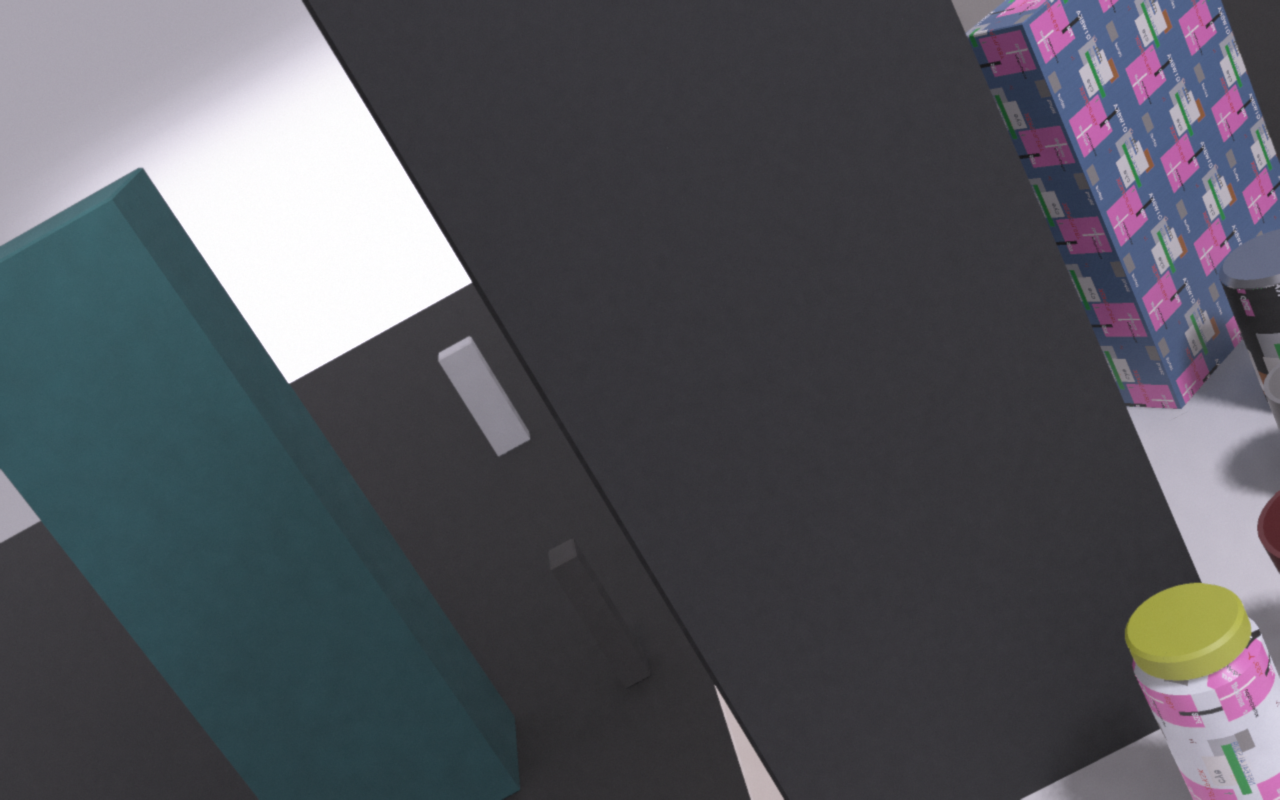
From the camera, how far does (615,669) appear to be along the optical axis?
252.7 centimetres

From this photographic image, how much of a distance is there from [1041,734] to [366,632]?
1.630 metres

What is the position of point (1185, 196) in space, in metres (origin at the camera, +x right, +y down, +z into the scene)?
(0.399, -0.149, 1.081)

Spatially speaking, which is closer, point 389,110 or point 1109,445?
point 389,110

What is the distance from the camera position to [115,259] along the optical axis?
81.08 inches

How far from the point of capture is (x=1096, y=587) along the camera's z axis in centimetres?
79.0

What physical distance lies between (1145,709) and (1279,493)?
0.474 feet

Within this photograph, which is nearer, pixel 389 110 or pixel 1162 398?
pixel 389 110

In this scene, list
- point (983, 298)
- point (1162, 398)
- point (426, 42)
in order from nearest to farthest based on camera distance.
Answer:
point (426, 42), point (983, 298), point (1162, 398)

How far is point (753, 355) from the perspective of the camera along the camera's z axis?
0.722m

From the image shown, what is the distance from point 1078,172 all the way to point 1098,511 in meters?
0.331

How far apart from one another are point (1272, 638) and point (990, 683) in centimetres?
17.6

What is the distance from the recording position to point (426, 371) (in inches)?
186.58

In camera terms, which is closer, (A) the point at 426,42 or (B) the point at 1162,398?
(A) the point at 426,42

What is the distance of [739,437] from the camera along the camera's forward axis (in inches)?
29.01

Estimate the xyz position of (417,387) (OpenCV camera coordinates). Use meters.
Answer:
(-0.698, -0.039, 4.639)

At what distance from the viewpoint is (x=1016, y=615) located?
791 mm

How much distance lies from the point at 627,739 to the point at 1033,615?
1698 millimetres

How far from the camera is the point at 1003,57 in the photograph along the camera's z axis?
1003mm

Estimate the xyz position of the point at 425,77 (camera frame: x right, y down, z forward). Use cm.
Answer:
(-9.6, -14.4, 65.9)

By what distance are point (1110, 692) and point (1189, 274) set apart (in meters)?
0.399

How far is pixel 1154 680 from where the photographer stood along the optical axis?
2.302 ft

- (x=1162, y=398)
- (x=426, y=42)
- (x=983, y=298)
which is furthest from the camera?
(x=1162, y=398)
